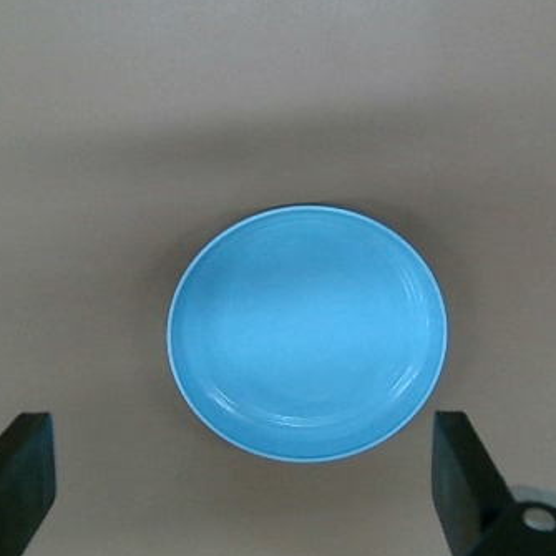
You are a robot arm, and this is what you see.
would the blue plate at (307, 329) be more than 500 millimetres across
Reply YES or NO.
NO.

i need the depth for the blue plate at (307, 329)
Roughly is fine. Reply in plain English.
The camera is 472 millimetres from the blue plate at (307, 329).

